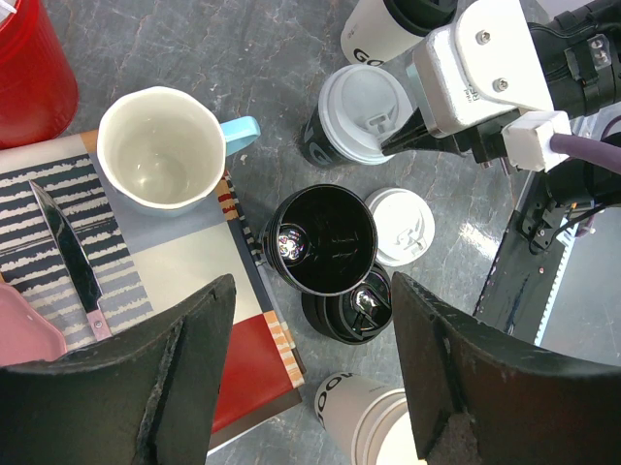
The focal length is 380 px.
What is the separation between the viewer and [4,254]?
0.999 feet

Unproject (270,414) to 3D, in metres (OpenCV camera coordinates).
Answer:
(-0.046, 0.181, 0.380)

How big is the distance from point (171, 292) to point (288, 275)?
13.6 centimetres

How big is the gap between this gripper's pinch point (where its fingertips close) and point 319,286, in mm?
167

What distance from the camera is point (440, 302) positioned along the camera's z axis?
0.11 m

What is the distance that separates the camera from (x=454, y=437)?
0.08 metres

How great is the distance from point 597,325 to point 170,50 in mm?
707

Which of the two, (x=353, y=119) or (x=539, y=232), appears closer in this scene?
(x=353, y=119)

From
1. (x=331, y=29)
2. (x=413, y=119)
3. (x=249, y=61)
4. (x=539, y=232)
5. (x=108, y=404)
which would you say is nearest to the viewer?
(x=108, y=404)

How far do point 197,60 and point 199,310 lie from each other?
34.9cm

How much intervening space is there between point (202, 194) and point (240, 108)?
0.17 meters

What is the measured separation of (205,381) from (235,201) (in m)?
0.28

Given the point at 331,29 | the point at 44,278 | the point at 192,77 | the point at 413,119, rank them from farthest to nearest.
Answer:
the point at 331,29
the point at 192,77
the point at 44,278
the point at 413,119

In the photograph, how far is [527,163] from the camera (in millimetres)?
148

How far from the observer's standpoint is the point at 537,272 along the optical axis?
1.790ft

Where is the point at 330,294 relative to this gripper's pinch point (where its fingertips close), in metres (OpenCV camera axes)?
(0.013, 0.028, 0.147)

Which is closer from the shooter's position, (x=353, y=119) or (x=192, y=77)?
(x=353, y=119)

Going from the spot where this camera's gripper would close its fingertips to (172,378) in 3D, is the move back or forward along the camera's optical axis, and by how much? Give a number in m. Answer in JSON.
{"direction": "back", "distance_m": 0.063}

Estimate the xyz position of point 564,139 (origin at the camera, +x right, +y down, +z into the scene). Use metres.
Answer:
(0.088, -0.034, 0.133)

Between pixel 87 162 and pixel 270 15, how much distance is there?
0.25 m

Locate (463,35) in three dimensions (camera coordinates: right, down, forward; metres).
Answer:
(0.058, -0.078, 0.148)

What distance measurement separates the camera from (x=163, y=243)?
1.156 ft

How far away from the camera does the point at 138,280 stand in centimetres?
34.2

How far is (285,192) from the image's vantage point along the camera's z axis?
0.41m

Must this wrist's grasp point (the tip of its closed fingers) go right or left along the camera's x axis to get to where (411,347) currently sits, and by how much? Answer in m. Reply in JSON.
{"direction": "right", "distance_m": 0.030}

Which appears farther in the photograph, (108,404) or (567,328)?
(567,328)

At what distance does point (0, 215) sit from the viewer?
0.31 m
